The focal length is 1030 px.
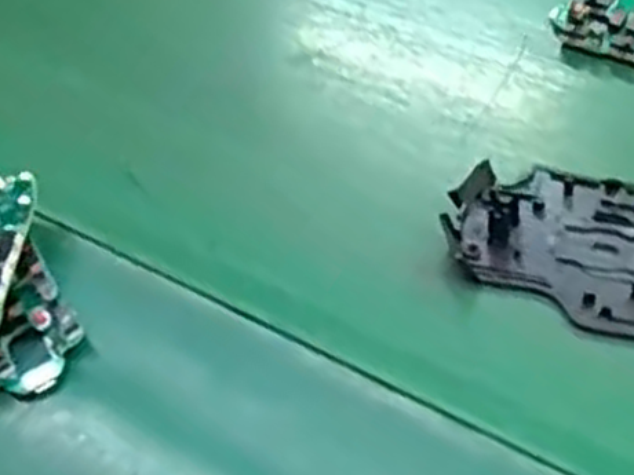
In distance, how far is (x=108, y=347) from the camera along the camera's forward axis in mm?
410

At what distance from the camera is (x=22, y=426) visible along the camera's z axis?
0.392 m

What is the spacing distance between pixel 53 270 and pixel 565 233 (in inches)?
8.22

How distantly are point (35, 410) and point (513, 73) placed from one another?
0.856 feet

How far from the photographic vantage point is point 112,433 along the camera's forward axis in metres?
0.383

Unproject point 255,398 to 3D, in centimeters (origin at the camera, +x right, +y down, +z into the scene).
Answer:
(-2.2, 5.8, 38.4)

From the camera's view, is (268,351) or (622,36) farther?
(622,36)

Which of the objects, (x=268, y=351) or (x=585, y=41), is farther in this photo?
(x=585, y=41)

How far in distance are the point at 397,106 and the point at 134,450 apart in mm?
204

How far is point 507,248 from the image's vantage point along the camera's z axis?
414mm

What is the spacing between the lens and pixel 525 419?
373 millimetres

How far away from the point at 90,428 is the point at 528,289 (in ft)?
0.563

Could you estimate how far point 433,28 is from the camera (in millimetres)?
517

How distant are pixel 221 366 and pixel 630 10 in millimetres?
267

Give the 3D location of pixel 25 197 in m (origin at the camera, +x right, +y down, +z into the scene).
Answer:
(-0.119, -0.017, 0.439)

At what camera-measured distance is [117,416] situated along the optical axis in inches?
15.24

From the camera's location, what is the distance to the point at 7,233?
1.377ft

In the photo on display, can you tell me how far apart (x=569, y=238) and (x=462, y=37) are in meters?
0.143

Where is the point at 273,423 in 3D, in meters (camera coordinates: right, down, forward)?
(-0.015, 0.066, 0.377)

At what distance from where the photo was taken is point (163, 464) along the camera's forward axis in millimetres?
371
